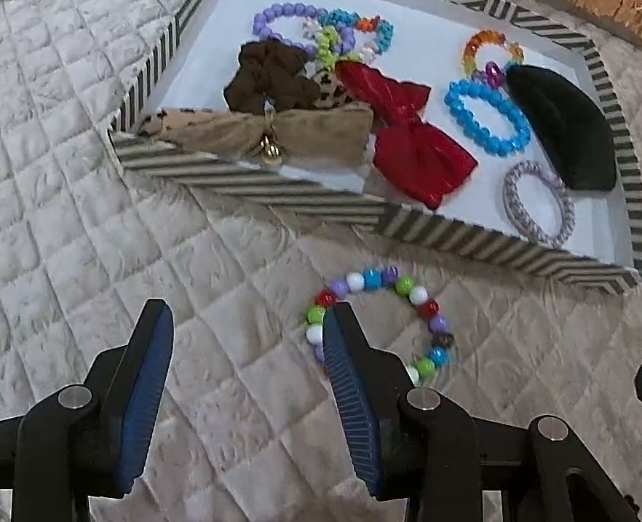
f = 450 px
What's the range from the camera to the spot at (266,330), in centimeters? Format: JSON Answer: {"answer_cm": 21.3}
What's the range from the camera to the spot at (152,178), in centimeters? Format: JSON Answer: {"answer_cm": 23.6}
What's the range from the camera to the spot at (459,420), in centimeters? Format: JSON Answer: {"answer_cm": 7.8}
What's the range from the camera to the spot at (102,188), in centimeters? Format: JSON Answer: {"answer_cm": 23.0}
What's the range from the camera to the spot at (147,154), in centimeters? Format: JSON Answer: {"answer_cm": 21.3}
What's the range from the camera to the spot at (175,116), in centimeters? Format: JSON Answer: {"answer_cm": 21.5}
